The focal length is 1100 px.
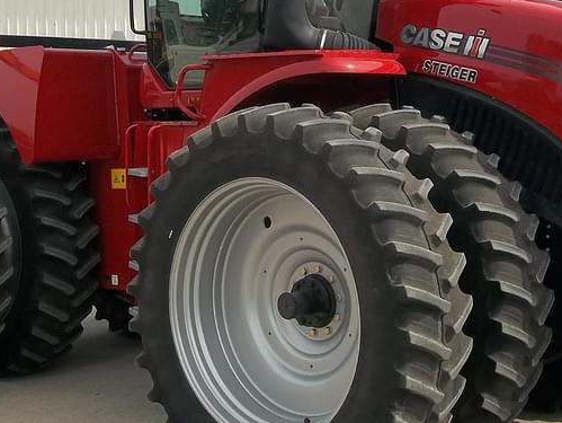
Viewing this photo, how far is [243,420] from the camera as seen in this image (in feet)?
14.8

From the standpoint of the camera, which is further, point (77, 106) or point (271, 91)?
point (77, 106)

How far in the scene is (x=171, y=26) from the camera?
18.5ft

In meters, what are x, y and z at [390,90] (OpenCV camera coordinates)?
(0.48, -0.53, 4.84)

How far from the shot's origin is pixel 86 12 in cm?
2061

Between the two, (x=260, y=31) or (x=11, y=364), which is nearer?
(x=260, y=31)

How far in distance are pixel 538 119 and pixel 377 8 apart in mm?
1130

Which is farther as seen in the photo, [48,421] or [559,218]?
[48,421]

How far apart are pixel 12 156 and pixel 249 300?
2008mm

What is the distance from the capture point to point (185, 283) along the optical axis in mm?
4664

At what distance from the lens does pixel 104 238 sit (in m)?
6.17

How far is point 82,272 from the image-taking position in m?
6.07

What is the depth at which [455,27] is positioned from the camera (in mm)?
4514

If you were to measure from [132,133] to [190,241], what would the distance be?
4.63ft

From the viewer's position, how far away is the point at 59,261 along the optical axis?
6.00 meters

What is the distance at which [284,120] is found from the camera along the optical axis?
4203mm

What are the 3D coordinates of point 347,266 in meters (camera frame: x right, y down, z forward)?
(0.26, 0.22, 4.35)

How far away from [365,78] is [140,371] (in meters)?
2.48

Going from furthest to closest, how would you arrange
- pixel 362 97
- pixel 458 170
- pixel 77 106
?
1. pixel 77 106
2. pixel 362 97
3. pixel 458 170

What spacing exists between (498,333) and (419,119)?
88cm

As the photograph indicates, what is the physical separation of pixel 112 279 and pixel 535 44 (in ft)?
9.46

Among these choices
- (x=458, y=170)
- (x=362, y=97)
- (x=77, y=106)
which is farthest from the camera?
(x=77, y=106)

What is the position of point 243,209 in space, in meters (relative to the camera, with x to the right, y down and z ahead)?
(-0.15, -0.01, 4.59)
